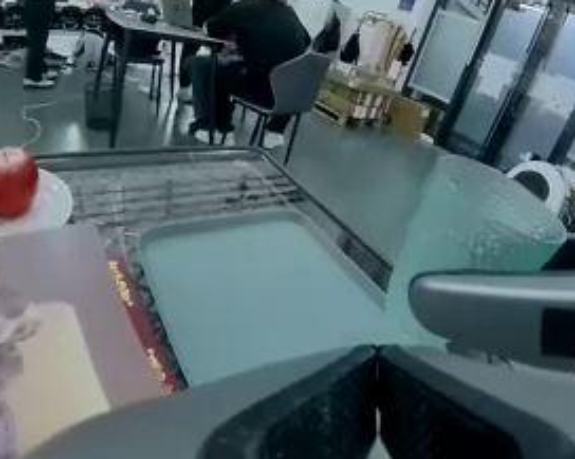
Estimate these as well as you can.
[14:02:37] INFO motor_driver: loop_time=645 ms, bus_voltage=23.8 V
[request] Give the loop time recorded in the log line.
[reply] 645 ms
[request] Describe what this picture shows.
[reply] A gripper's wrist camera looks over a surface holding a pale blue-green tray, a translucent green cup and a red fruit on a white plate, with people and furniture in the room behind.
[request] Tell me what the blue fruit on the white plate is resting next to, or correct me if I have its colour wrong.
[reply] The fruit on the white plate is red, not blue.
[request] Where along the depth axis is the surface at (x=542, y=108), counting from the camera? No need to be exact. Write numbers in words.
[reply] Nine feet
